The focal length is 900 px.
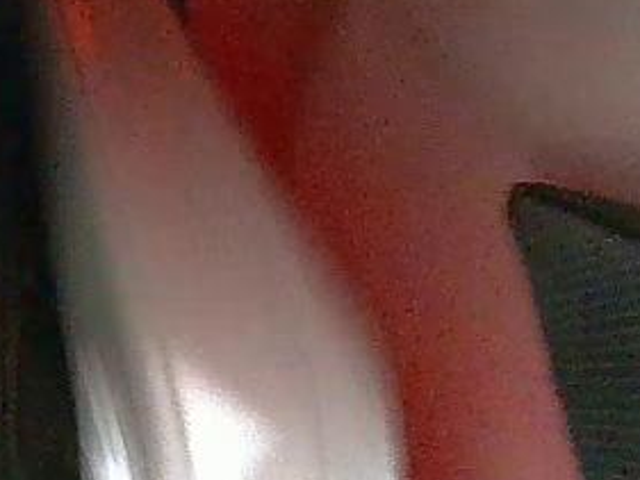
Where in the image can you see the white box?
(201,451)

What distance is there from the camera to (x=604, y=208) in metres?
0.093

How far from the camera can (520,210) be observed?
0.336 ft

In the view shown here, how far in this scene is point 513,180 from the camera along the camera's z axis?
0.108 meters

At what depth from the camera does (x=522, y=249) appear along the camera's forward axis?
10.3cm

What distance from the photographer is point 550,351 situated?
10.2 cm

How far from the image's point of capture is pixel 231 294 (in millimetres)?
94
